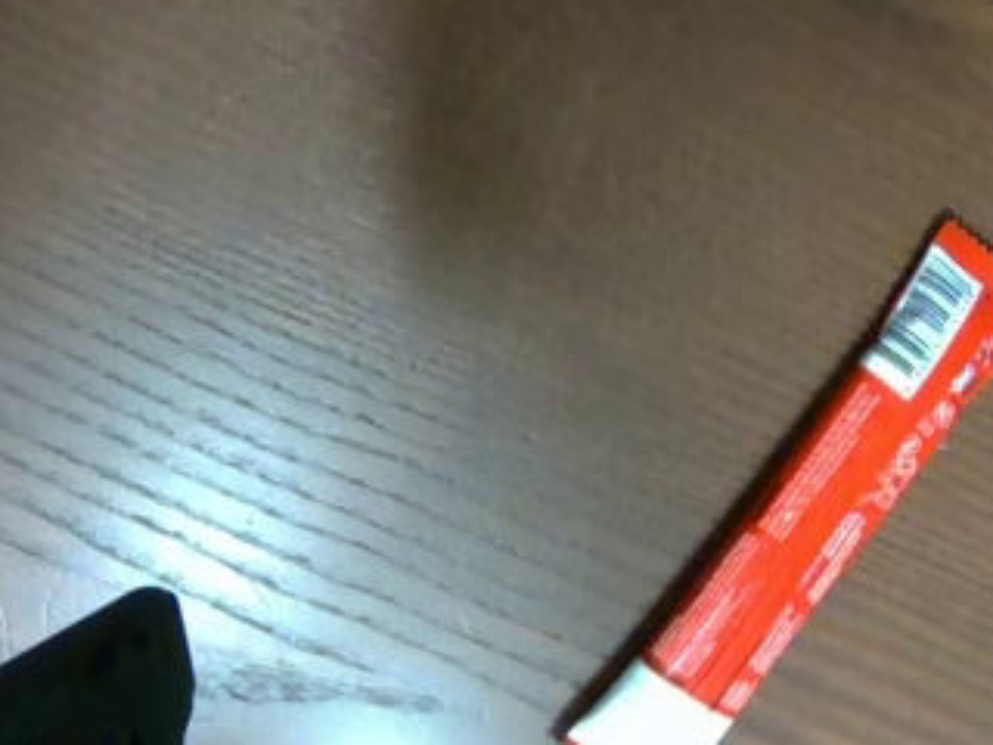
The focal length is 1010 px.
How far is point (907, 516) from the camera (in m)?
0.243
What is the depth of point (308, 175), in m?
0.213
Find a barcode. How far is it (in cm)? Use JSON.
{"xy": [941, 296], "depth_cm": 23.0}
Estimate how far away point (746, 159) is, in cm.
22.7
